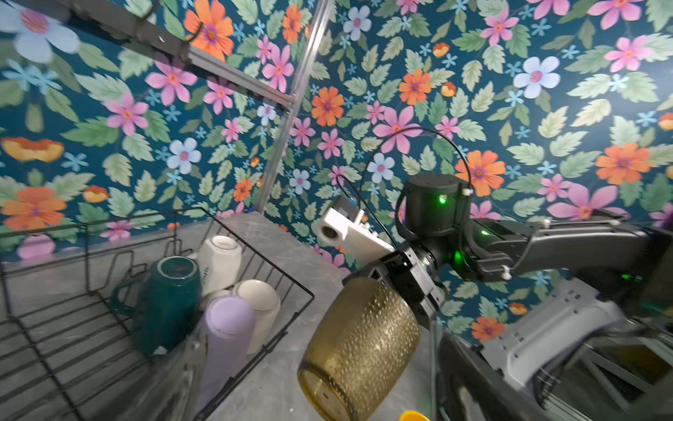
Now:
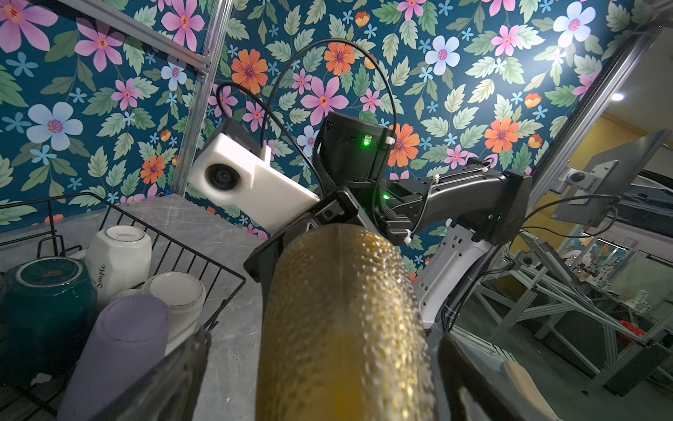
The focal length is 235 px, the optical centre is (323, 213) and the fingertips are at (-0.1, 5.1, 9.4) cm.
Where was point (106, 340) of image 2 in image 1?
[211, 328]
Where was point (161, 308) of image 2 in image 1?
[250, 310]
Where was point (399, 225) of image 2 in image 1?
[493, 262]
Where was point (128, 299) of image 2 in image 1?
[226, 298]
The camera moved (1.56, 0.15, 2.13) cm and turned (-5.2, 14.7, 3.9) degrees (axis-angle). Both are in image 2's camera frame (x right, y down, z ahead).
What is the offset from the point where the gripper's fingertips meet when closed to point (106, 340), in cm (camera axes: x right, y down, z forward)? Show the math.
Same point in image 1: (211, 328)
Lens distortion: small
Without the rotation = (211, 328) rotated by (5.2, -14.7, -3.9) degrees = (142, 330)
Parallax in x = 142 - 106 = 36 px
Pixels from centre = 142 - 323 = -181 px
Depth = (focal length * move right - pixels from centre * move ahead) / parallax = (235 * 1.56 - (-181) * 2.13) / 36 = (366.6 - (-385.53)) / 36 = 752.13 / 36 = 20.9 cm
Right of the camera: about -19.3 cm
Down from the camera: about 10.6 cm
Offset = (right, down, depth) - fingertips = (-19.3, 10.6, 20.9) - (-0.1, 5.1, 9.4) = (-19.2, 5.5, 11.5) cm
If I closed now, would that point be between the fingertips? no
